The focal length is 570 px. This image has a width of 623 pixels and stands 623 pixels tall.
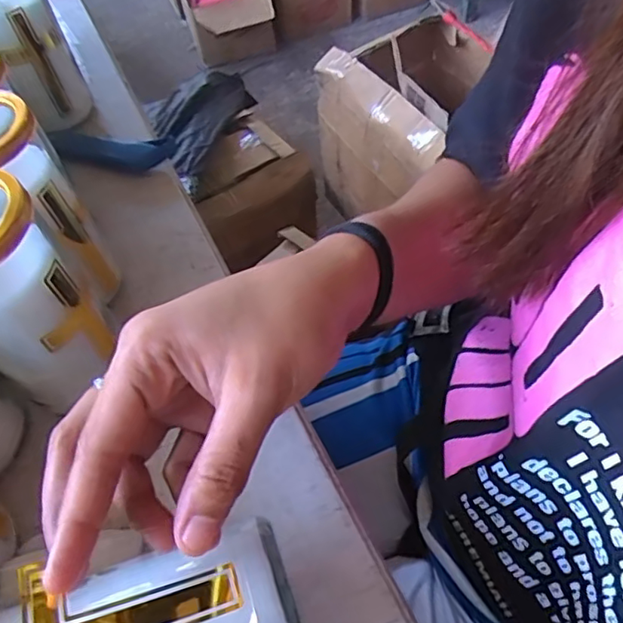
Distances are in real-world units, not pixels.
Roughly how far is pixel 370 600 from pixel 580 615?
0.09m

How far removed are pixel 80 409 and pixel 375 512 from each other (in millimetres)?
332

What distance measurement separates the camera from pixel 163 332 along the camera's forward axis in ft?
0.67

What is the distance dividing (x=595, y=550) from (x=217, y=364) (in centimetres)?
17.3

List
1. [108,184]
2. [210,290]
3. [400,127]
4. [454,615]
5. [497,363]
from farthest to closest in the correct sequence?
1. [400,127]
2. [108,184]
3. [454,615]
4. [497,363]
5. [210,290]

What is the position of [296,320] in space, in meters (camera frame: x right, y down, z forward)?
(-0.006, 0.003, 0.214)

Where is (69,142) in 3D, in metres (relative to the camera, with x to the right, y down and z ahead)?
(-0.211, -0.148, 0.480)

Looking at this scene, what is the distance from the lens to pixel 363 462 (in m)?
0.48

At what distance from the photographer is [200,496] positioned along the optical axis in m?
0.19

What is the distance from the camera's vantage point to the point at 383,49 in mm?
925

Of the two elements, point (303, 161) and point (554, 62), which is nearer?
point (554, 62)

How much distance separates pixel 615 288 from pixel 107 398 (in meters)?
0.18

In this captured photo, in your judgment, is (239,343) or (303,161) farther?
(303,161)

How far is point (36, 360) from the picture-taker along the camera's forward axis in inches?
11.45

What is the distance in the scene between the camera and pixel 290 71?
1862 millimetres

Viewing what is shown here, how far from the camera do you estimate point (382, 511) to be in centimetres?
48.1

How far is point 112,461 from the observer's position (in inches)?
7.62

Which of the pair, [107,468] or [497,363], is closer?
[107,468]

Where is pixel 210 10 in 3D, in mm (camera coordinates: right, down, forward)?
(-313, -934, 1720)

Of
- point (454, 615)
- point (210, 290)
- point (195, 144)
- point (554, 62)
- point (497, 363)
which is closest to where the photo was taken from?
point (210, 290)

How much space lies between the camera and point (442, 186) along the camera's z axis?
343 mm

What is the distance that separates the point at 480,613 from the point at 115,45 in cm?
194.9

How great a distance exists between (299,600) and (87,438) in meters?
0.14
